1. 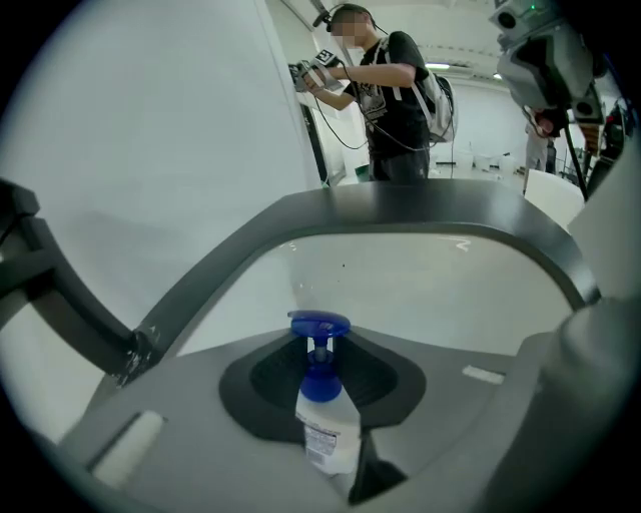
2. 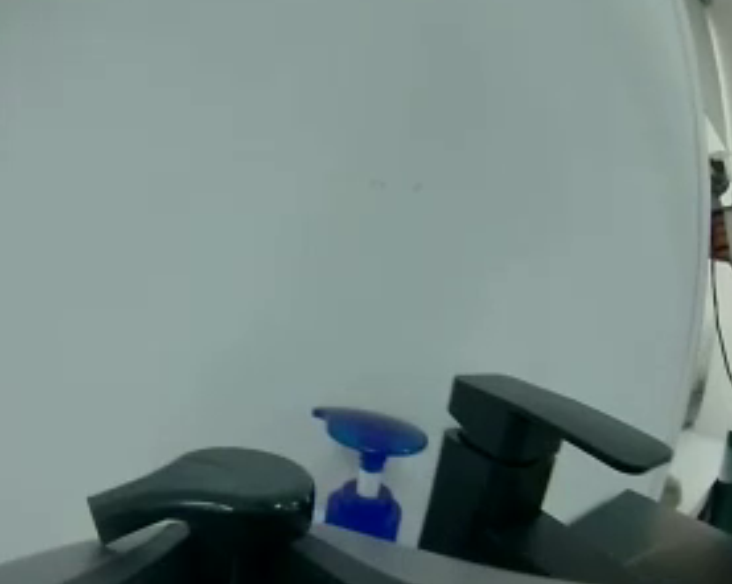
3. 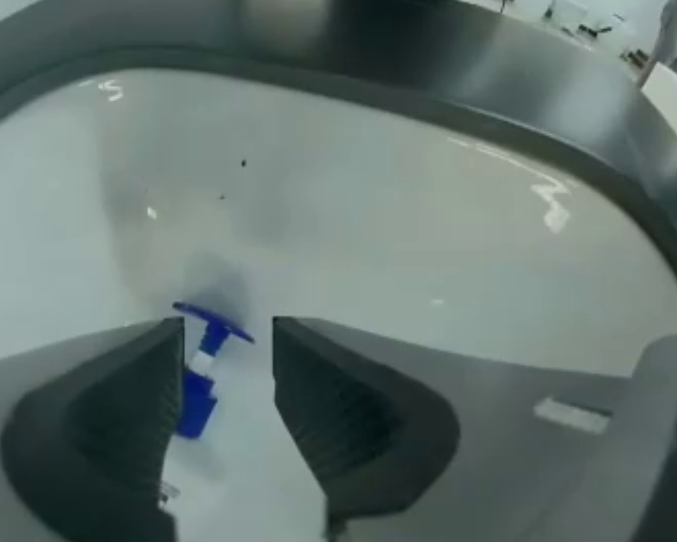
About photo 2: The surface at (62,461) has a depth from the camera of five inches.
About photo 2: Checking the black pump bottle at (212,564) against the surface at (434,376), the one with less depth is the black pump bottle at (212,564).
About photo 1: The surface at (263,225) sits nine inches from the camera.
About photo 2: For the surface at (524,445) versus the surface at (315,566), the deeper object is the surface at (524,445).
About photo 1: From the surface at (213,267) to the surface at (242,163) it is eight inches.
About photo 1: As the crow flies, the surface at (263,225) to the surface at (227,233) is three inches.
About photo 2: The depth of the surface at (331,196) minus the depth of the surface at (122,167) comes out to two inches.
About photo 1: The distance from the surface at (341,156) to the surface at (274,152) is sixty-nine inches.
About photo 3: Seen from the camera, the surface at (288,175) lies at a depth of five inches.
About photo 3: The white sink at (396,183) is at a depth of five inches.
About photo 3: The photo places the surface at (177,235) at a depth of six inches.
